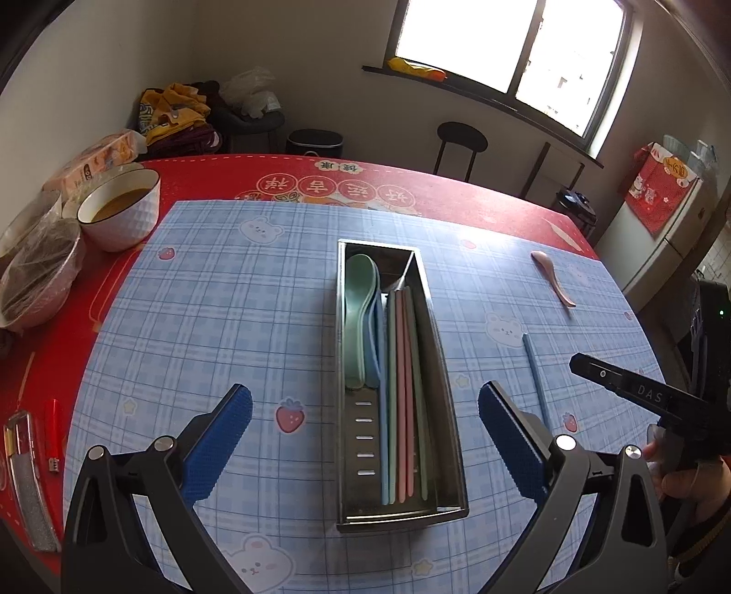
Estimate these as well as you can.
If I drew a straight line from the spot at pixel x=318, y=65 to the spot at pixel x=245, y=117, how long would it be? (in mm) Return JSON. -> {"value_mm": 404}
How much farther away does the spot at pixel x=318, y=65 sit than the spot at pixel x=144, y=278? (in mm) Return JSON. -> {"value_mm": 569}
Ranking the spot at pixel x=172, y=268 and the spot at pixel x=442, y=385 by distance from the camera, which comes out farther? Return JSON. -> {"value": "spot at pixel x=172, y=268"}
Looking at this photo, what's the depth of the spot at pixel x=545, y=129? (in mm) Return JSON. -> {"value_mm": 1042}
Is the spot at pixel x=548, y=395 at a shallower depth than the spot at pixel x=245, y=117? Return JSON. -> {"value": true}
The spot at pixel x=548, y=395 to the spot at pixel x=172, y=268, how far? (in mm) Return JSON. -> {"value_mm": 487}
